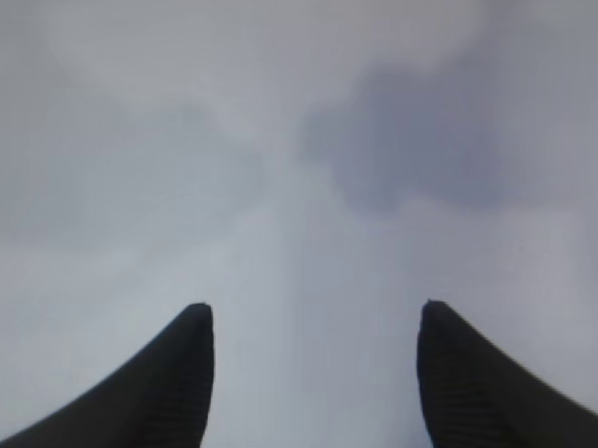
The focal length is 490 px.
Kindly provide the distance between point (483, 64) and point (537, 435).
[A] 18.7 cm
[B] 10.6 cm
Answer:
[A]
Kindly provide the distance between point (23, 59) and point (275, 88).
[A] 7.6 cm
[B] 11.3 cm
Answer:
[B]
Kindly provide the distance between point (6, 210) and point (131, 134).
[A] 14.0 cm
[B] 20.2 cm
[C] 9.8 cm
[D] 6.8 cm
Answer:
[D]
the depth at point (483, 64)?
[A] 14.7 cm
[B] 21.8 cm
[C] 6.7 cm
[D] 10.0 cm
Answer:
[B]
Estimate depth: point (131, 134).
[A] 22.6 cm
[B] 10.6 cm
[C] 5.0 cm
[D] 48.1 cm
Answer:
[A]
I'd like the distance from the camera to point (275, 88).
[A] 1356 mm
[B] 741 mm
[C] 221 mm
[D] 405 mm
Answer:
[C]
